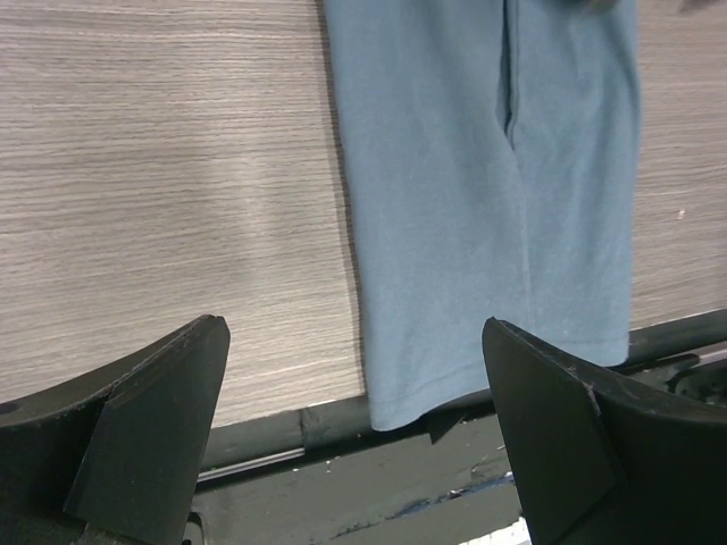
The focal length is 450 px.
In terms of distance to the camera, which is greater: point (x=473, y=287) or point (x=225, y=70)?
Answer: Point (x=473, y=287).
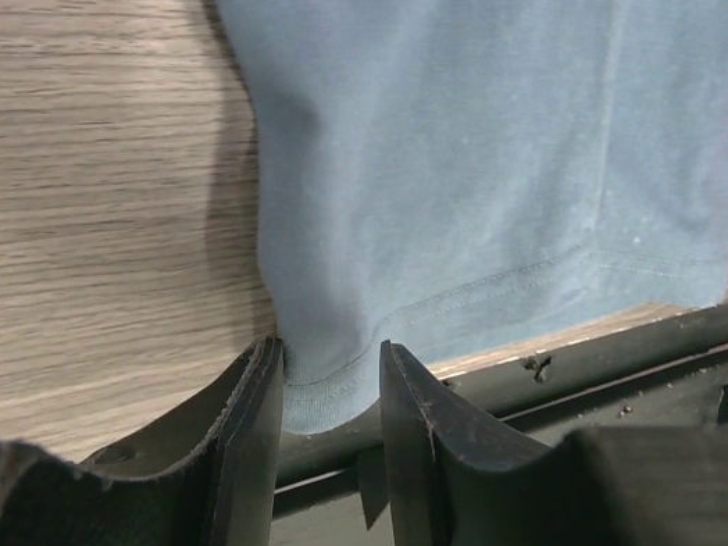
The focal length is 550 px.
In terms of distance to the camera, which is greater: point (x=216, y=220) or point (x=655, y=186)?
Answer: Point (x=655, y=186).
